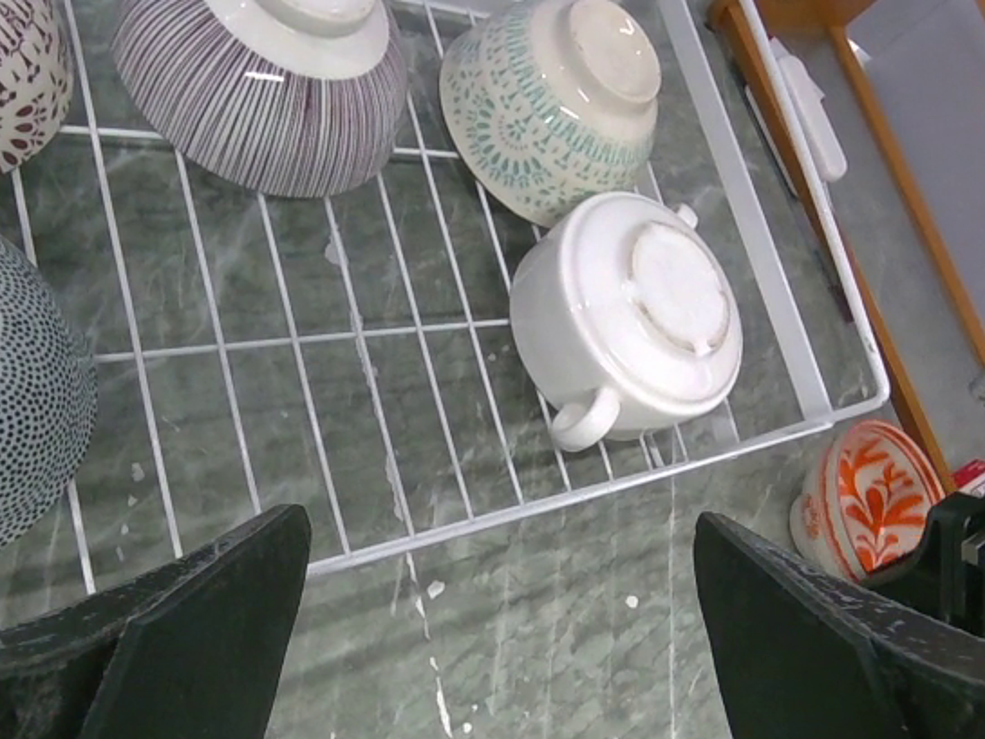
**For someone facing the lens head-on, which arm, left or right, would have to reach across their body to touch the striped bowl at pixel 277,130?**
Left

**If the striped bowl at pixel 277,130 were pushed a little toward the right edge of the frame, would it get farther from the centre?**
No

